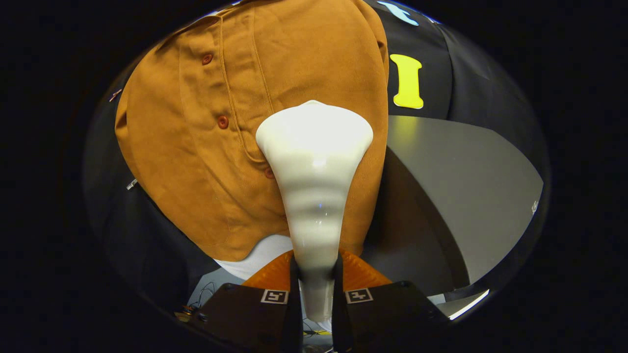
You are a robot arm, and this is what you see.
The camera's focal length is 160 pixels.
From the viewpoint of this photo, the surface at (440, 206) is 8.7 cm away.
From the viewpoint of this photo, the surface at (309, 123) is 12.1 cm away.
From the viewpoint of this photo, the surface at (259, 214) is 19.6 cm away.
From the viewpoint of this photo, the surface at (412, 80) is 45.7 cm away.
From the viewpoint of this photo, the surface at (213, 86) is 10.4 cm away.
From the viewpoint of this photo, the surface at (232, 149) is 14.9 cm away.
